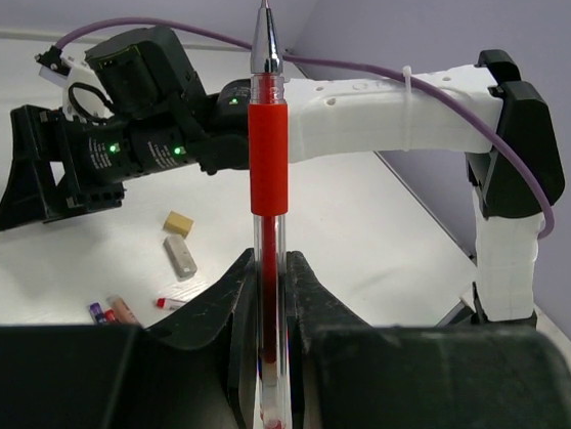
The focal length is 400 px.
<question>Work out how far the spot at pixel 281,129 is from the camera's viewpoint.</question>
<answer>10.2 cm</answer>
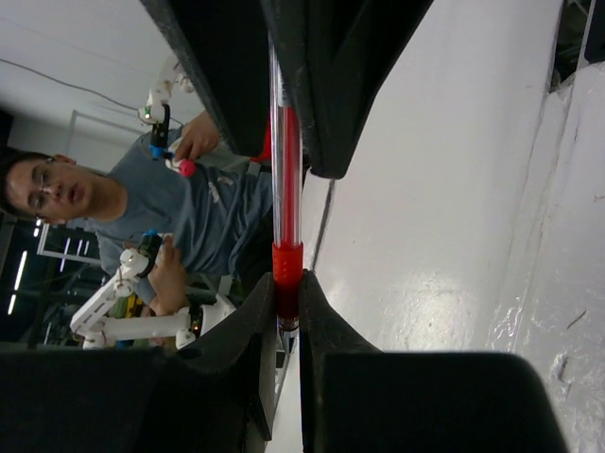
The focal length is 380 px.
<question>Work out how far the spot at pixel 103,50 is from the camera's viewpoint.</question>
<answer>217.1 cm</answer>
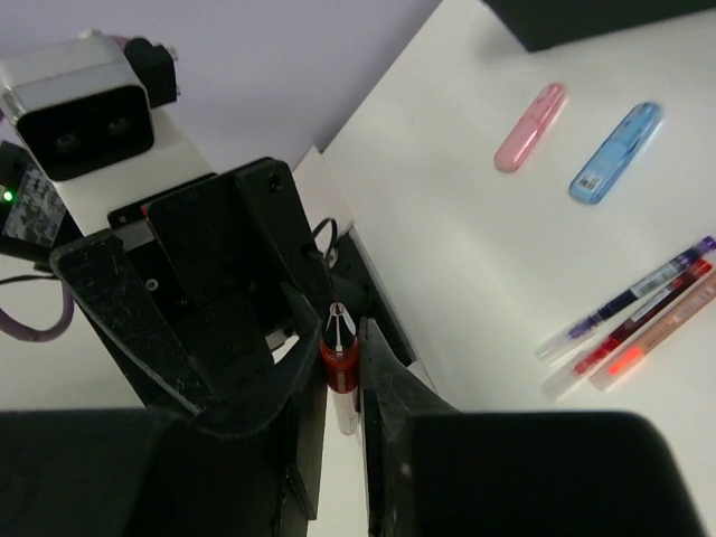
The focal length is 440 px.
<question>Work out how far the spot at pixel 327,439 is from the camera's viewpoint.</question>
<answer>49.7 cm</answer>
